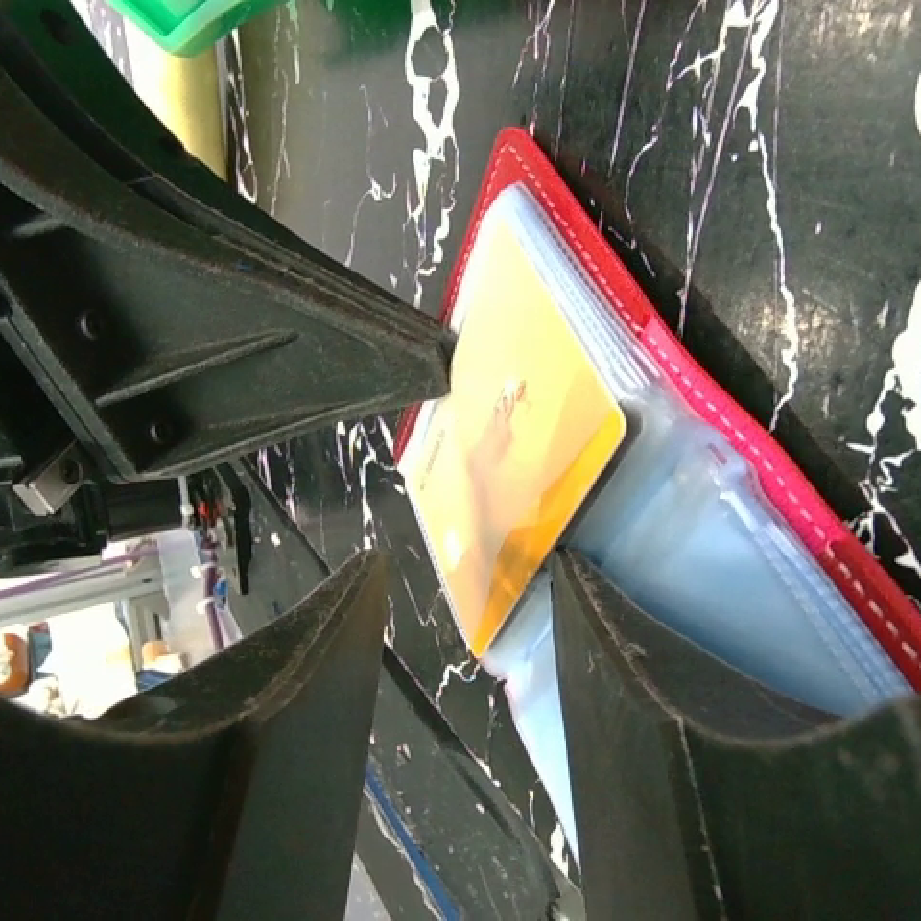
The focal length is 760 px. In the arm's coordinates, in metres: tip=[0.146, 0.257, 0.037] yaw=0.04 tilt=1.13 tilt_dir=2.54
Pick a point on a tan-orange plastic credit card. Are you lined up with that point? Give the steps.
Tan-orange plastic credit card: at (505, 455)
Spot straight below the gripper: (509, 557)
Offset right in the image ≈ -0.004 m
Offset up in the image ≈ 0.020 m
Image right, in the arm's axes = (cos(yaw), sin(yaw)) = (cos(0.04), sin(0.04)) = (0.999, 0.040)
Image up, in the arm's axes = (-sin(yaw), cos(yaw)) = (-0.040, 0.999)
Move = offset right × image right + offset up × image up = -0.004 × (0.999, 0.040) + 0.020 × (-0.040, 0.999) = (-0.005, 0.020) m
Goal = tip + move = (0.146, 0.257) + (-0.005, 0.020) = (0.141, 0.277) m
Length of the move = √((-0.005)² + 0.020²) = 0.021 m
Lined up (within 0.02 m)? 0.021 ≥ 0.02, so no
